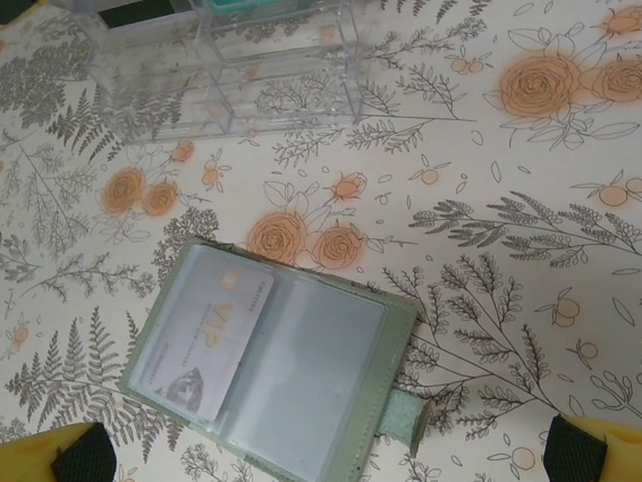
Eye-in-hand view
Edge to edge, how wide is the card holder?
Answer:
10.2 centimetres
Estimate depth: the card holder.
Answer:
22.7 centimetres
